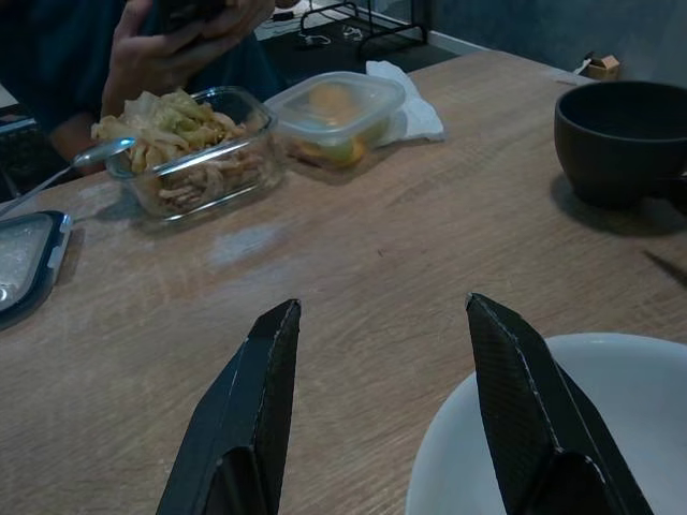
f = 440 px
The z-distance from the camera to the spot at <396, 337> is 10.2 in.
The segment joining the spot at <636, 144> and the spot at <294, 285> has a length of 9.3 in.
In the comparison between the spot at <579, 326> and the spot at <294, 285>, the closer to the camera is the spot at <579, 326>.
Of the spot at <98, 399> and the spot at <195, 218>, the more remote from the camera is the spot at <195, 218>.
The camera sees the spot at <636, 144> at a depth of 10.3 in.
